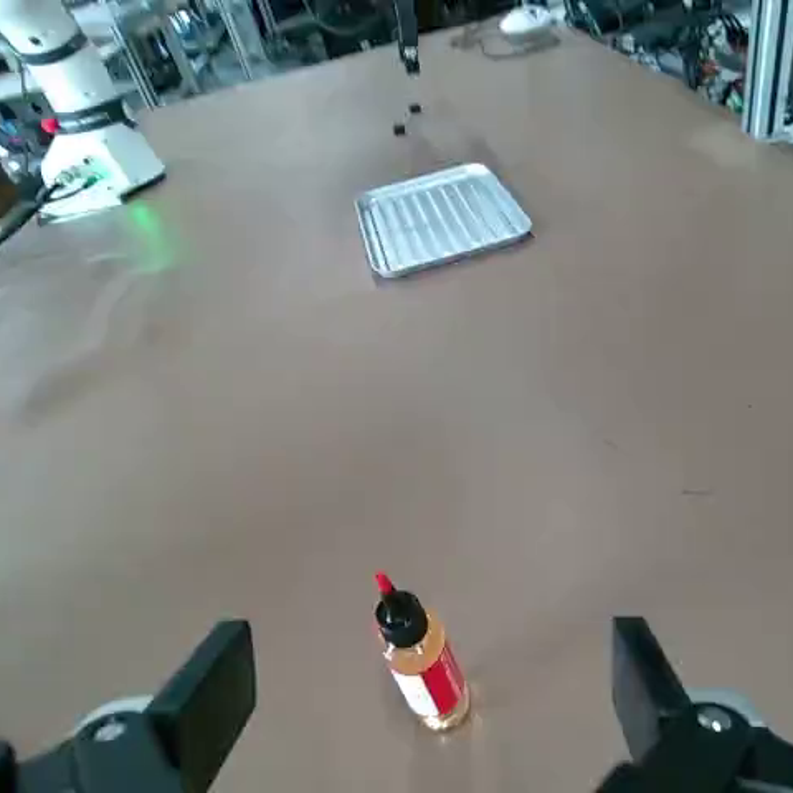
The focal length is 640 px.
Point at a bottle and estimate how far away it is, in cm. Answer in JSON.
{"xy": [418, 653], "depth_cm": 30.5}
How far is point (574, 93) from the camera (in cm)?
115.7
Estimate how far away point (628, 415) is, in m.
0.516
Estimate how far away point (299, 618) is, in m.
0.427
